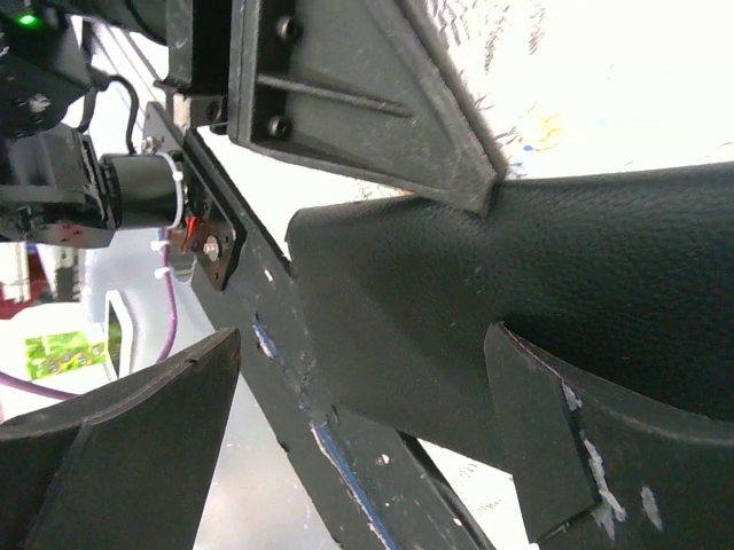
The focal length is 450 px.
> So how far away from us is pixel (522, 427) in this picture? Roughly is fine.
Somewhere near 12 centimeters.
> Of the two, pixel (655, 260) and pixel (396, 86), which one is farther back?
Pixel (396, 86) sits farther back.
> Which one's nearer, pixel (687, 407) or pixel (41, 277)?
Pixel (687, 407), it seems.
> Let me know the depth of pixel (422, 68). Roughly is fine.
Maybe 13 centimeters.
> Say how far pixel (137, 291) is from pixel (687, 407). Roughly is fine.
Estimated: 58 centimeters.
